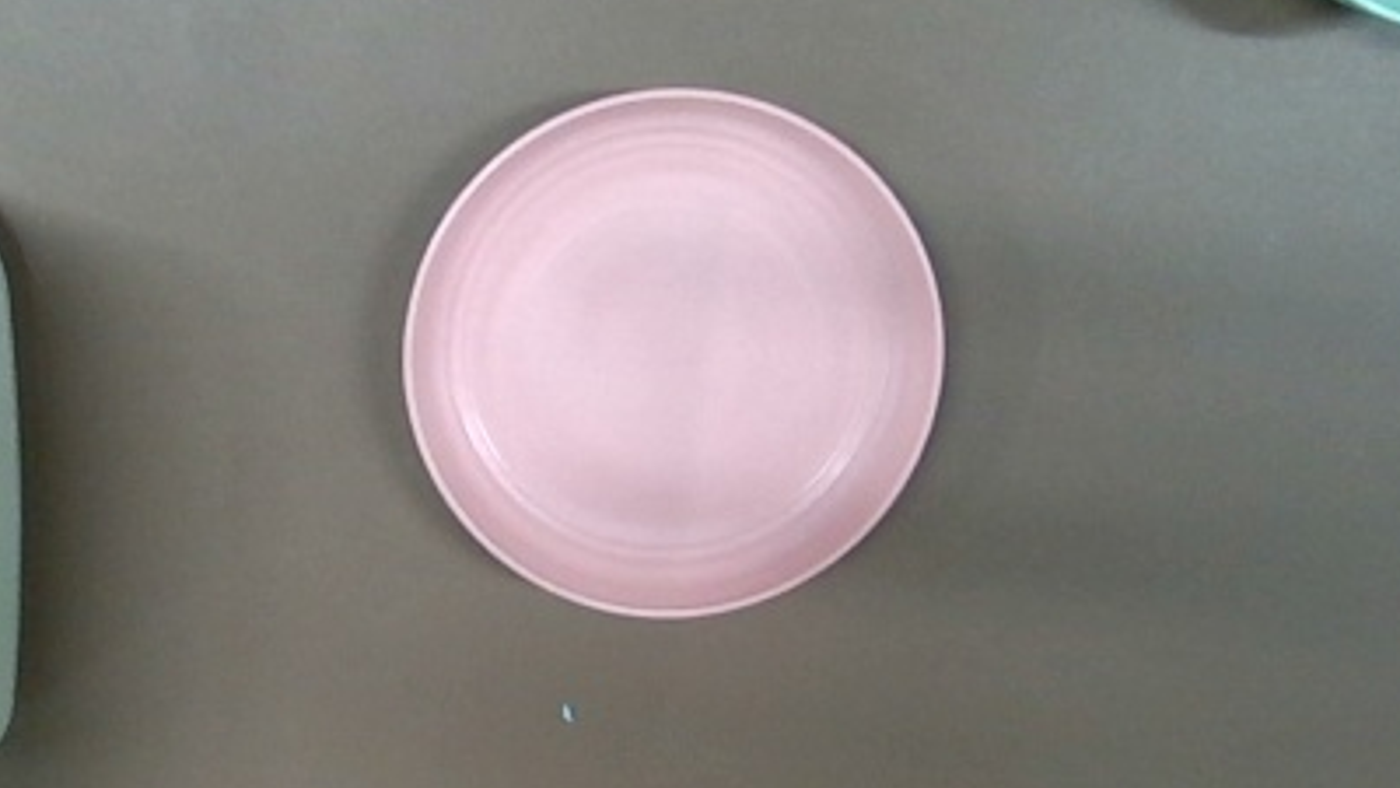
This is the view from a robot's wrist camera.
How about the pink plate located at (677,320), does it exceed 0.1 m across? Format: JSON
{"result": true}
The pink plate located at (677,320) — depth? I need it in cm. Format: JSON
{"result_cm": 52.1}
